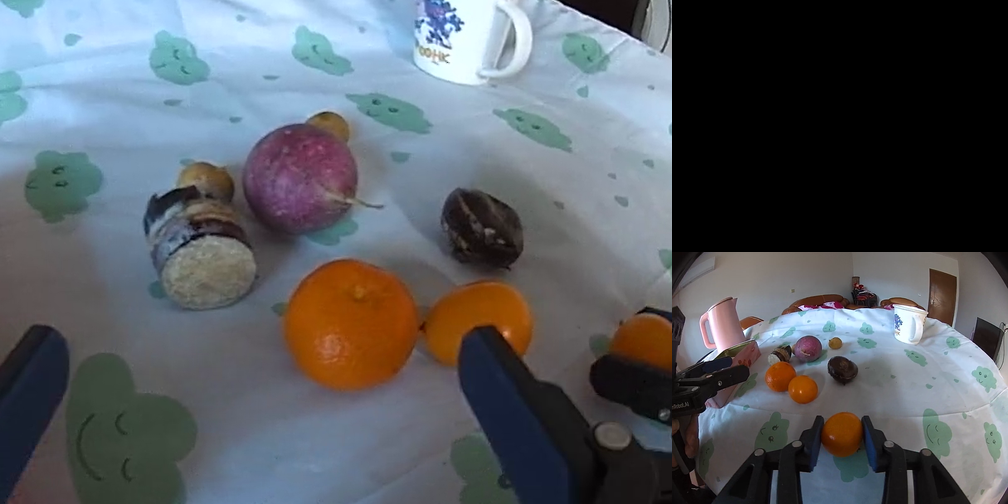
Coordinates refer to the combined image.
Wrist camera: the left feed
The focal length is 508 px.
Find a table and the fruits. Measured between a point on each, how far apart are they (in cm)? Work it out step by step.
Table: at (650, 155), depth ≈ 31.4 cm
Fruits: at (351, 335), depth ≈ 15.4 cm
Gap across the image ≈ 28.9 cm
Depth gap = 31.4 - 15.4 = 16.0 cm
Total distance = sqrt(gap across the image^2 + depth gap^2) = sqrt(28.9^2 + 16.0^2) = 33.0 cm
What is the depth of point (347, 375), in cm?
15.5
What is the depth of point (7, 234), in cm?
22.4
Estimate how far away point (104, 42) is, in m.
0.380
